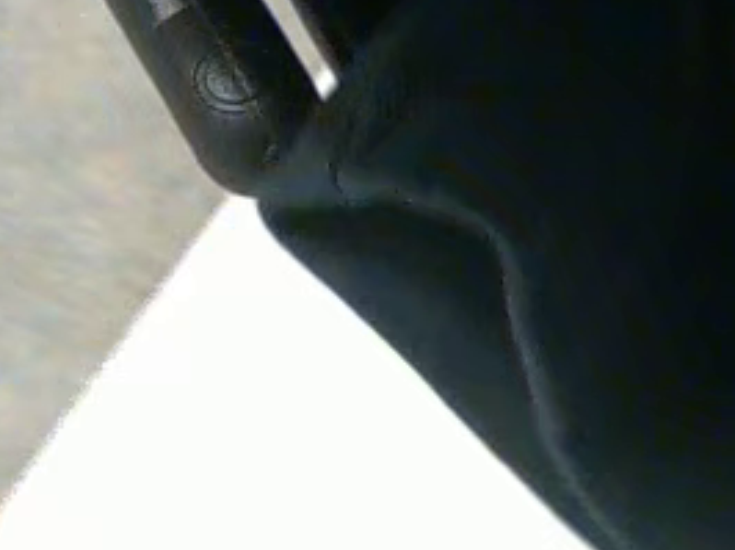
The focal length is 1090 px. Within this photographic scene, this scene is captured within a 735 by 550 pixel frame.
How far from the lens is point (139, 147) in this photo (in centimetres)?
62.2

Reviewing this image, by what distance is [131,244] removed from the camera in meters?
0.64

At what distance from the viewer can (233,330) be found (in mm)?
564

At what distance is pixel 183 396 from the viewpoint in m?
0.57

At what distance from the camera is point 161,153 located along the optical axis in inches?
24.66

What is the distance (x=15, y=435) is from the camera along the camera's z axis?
656 mm

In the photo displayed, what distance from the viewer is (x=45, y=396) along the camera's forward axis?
25.72 inches

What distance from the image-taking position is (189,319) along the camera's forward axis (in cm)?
60.3

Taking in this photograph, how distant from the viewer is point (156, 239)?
2.103 feet
